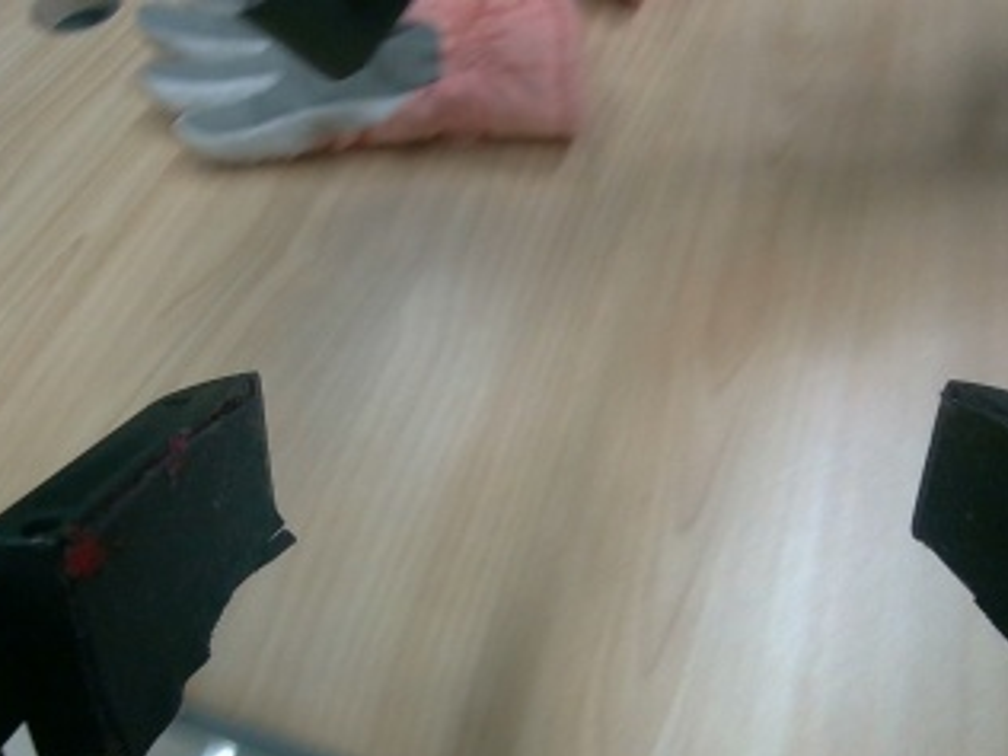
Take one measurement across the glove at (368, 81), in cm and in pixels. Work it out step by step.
True size ~ 20.1 cm
Edges: (145, 81), (578, 81)
Size in the image = 578 - 145 = 433 px
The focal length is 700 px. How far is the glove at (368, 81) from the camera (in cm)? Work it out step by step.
Depth = focal length * true size / size in the image = 700 * 20.1 / 433 = 32.5 cm
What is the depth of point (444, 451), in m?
0.260
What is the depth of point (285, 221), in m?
0.312
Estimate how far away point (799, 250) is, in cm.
30.5
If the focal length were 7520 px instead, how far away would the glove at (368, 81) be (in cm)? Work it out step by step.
Depth = focal length * true size / size in the image = 7520 * 20.1 / 433 = 349.1 cm
